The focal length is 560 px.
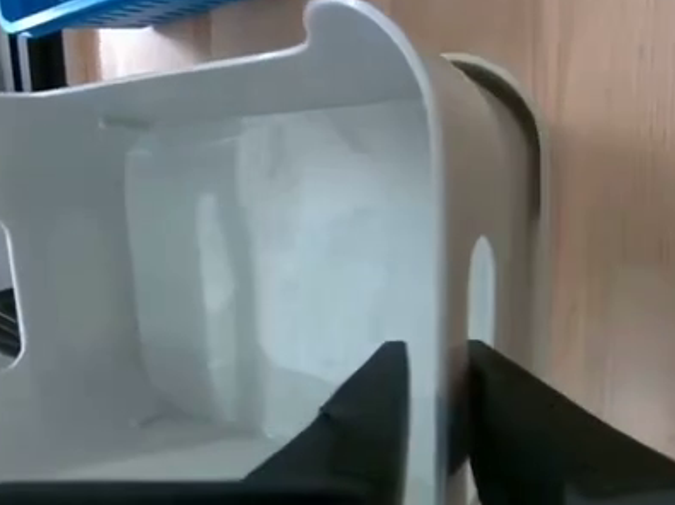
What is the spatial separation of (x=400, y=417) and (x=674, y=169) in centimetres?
16.3

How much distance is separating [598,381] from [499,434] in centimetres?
15.4

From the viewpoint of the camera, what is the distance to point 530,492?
0.07 meters

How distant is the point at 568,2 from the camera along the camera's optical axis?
0.635 ft

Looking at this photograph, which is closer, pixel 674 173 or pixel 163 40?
pixel 674 173

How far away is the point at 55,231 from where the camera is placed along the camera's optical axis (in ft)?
0.76

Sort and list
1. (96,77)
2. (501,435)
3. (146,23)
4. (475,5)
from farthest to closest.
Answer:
(96,77) > (146,23) > (475,5) > (501,435)

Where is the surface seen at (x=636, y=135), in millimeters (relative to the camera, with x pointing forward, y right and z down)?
(188, 106, -42)

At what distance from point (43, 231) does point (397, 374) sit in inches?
7.56

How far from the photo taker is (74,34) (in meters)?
0.30

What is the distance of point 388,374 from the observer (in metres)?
0.09

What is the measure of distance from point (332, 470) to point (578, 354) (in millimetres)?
178

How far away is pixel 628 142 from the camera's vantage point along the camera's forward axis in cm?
19.0

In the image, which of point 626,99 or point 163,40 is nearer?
point 626,99

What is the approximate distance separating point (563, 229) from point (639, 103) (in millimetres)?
51

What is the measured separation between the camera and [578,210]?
0.20m

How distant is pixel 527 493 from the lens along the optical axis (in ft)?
0.21

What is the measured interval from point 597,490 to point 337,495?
3.2 cm

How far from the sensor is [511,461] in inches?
2.78

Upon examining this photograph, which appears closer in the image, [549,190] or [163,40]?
[549,190]

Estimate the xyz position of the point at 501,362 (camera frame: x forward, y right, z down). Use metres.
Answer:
(0.089, 0.027, 0.018)

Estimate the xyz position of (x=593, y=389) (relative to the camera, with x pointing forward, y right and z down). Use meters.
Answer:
(0.206, 0.100, 0.054)

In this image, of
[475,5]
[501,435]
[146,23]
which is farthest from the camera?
[146,23]
